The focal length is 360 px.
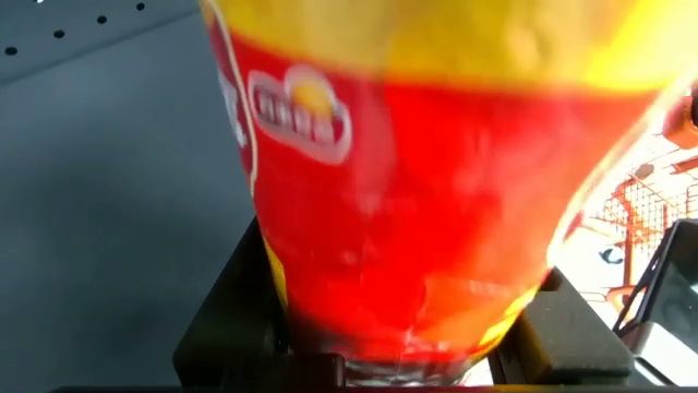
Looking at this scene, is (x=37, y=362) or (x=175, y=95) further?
(x=175, y=95)

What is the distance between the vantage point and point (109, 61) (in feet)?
0.64

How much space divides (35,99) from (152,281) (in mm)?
108

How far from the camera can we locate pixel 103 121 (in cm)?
18.2

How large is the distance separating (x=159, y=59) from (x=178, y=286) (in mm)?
128

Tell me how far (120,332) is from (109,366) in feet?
0.04

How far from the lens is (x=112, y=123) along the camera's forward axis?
0.18 meters

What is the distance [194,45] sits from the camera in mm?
213

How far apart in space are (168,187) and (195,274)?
46 mm

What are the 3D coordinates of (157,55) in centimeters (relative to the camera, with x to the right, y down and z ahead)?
(-10.5, -8.4, 20.4)

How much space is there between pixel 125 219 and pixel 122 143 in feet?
0.13

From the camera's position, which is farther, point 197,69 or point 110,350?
point 197,69

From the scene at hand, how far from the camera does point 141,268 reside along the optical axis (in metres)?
0.16

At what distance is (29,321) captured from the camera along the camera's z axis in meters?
0.15

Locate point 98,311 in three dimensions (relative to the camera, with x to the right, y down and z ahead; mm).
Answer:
(-103, 46, 153)

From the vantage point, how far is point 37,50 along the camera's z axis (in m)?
0.18

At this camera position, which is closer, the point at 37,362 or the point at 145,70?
the point at 37,362

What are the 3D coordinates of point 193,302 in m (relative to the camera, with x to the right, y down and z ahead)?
(-0.068, 0.045, 0.165)

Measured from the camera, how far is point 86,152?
6.89 inches

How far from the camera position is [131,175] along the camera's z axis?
0.18 metres

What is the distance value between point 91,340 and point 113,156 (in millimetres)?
84
